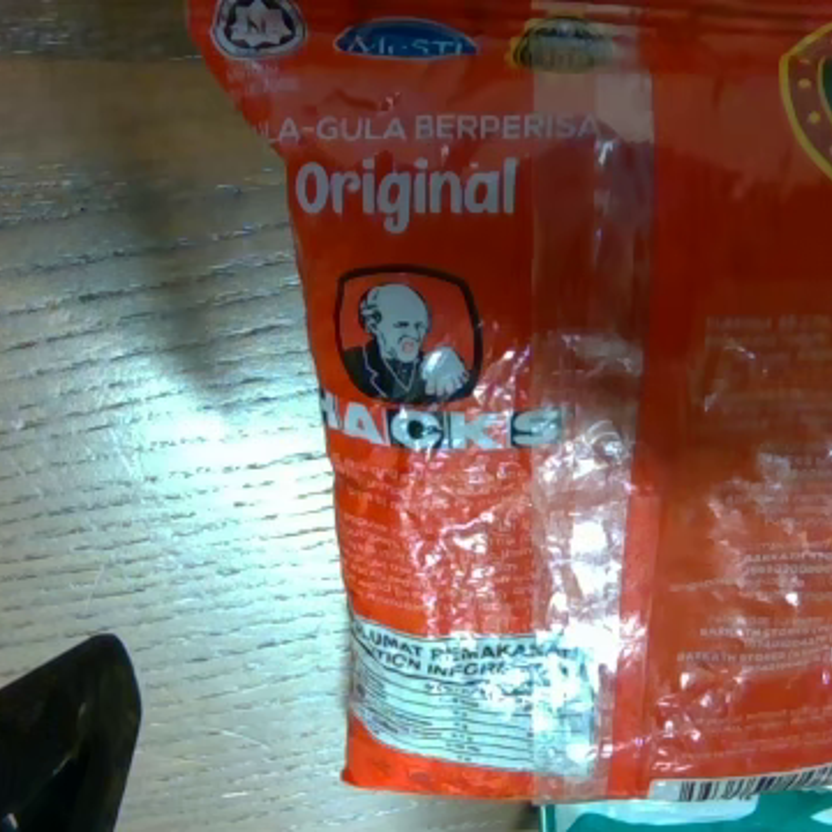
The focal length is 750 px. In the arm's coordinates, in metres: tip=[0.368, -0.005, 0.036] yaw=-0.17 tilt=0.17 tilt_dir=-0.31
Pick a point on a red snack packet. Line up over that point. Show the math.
Red snack packet: pixel (694, 285)
Going straight down, the gripper lands at: (479, 623)
Error right in the image ≈ 0.023 m
Error up in the image ≈ 0.050 m
Image right, in the arm's axes = (cos(yaw), sin(yaw)) = (cos(-0.17), sin(-0.17)) = (0.986, -0.169)
Image up, in the arm's axes = (-sin(yaw), cos(yaw)) = (0.169, 0.986)
Move = error right × image right + error up × image up = 0.023 × (0.986, -0.169) + 0.050 × (0.169, 0.986) = (0.031, 0.045) m
New position = tip + move = (0.368, -0.005) + (0.031, 0.045) = (0.399, 0.040) m
Distance to move = √(0.031² + 0.045²) = 0.055 m
Lined up before moving (within 0.02 m)? 0.055 ≥ 0.02, so no
